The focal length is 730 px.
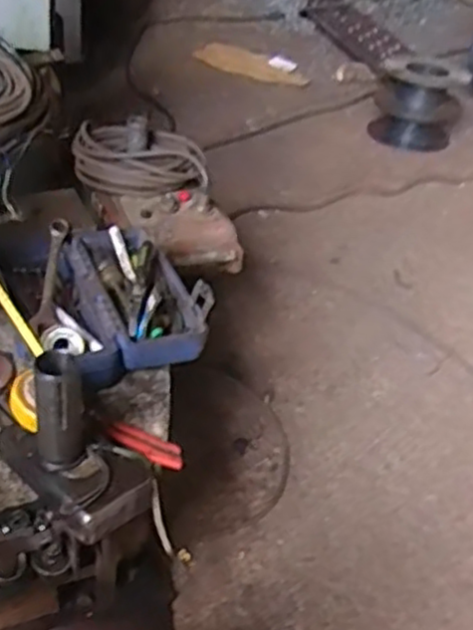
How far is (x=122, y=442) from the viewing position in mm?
825

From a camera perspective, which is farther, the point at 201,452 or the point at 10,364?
the point at 201,452

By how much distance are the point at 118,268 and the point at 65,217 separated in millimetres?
151

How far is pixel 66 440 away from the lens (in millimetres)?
743

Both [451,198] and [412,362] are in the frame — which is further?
[451,198]

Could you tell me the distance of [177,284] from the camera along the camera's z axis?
101.6 centimetres

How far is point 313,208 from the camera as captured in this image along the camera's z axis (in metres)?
1.951

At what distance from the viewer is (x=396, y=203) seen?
2002 mm

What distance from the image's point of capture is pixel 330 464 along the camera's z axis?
125.2 centimetres

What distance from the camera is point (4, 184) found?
1046 millimetres

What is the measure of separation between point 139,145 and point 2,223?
36.5 cm

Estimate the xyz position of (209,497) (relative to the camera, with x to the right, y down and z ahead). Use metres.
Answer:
(-0.044, 0.299, 1.173)

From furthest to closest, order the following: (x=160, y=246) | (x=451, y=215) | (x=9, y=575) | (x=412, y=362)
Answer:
1. (x=451, y=215)
2. (x=412, y=362)
3. (x=160, y=246)
4. (x=9, y=575)

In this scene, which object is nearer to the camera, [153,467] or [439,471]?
[153,467]

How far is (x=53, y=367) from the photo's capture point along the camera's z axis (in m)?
0.699

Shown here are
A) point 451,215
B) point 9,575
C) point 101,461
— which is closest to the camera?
point 101,461

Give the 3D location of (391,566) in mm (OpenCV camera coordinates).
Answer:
(237, 387, 1108)

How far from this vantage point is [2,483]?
0.788 metres

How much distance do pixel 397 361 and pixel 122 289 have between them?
0.696 meters

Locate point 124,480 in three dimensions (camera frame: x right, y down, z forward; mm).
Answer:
(-118, 175, 752)

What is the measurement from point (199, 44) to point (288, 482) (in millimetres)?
1891

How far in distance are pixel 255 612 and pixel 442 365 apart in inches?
26.87

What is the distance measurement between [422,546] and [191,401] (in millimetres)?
477
